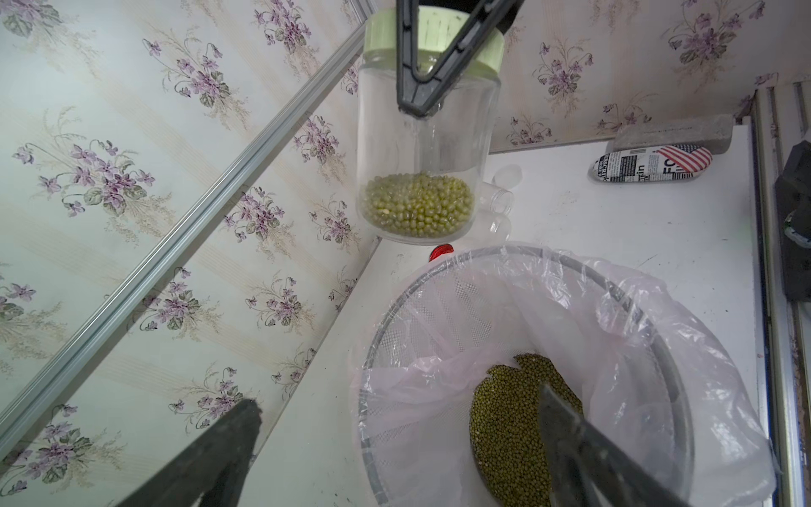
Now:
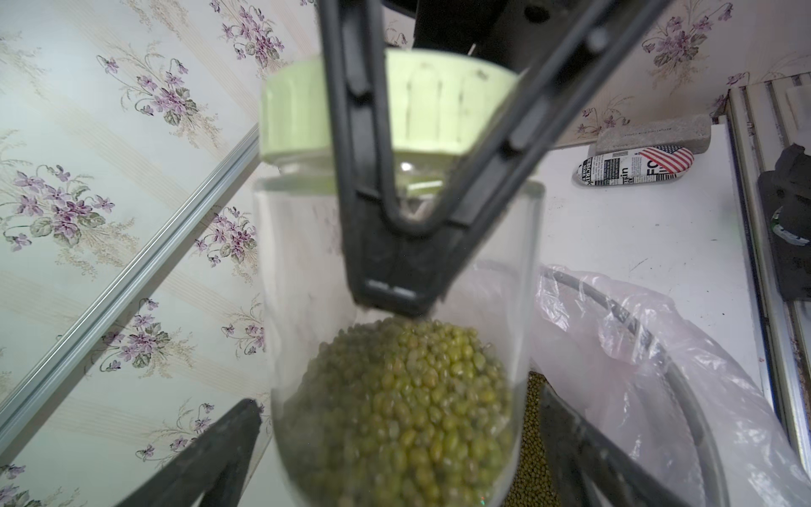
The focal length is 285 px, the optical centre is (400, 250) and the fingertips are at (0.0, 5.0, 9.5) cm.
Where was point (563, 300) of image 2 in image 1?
[566, 281]
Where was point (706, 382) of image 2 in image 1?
[685, 352]
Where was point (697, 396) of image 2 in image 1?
[676, 363]
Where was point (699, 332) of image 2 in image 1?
[686, 311]
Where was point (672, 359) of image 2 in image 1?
[658, 332]
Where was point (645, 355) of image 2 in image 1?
[635, 329]
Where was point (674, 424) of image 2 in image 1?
[655, 387]
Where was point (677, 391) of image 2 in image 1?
[660, 360]
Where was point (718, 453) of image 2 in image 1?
[689, 409]
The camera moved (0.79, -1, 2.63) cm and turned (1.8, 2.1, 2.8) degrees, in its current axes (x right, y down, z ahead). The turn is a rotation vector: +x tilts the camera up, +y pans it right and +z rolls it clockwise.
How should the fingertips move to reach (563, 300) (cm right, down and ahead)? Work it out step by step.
Same point in image 1: (566, 281)
Lens distortion: small
Without the rotation = (566, 281) rotated by (-1.8, -2.1, -2.8) degrees = (554, 282)
Parallax in y = 282 - 300 = -18 px
Pixels from centre = 282 - 250 = 32 px
Depth = (focal length * move down - pixels from centre * move ahead) / parallax = (285 * (-1) - 32 * 2.63) / (-18) = (-285 - 84.16) / (-18) = -369.16 / (-18) = 20.5 cm
Right of the camera: about 11.7 cm
Down from the camera: about 3.4 cm
Offset = (right, down, depth) - fingertips = (11.7, 3.4, 20.5) - (0.0, 5.0, 9.5) = (11.7, -1.6, 11.0) cm
Between the fingers? no
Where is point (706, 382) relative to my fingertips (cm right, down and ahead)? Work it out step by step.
Same point in image 1: (685, 352)
Lens distortion: small
Without the rotation = (685, 352) rotated by (-1.8, -2.1, -2.8) degrees = (672, 345)
Parallax in y = 345 - 382 = -37 px
Pixels from centre = 345 - 250 = 95 px
Depth = (focal length * move down - pixels from centre * move ahead) / parallax = (285 * (-1) - 95 * 2.63) / (-37) = (-285 - 249.85) / (-37) = -534.85 / (-37) = 14.5 cm
Right of the camera: about 15.6 cm
Down from the camera: about 6.3 cm
Offset = (right, down, depth) - fingertips = (15.6, 6.3, 14.5) - (0.0, 5.0, 9.5) = (15.6, 1.3, 5.0) cm
Between the fingers? no
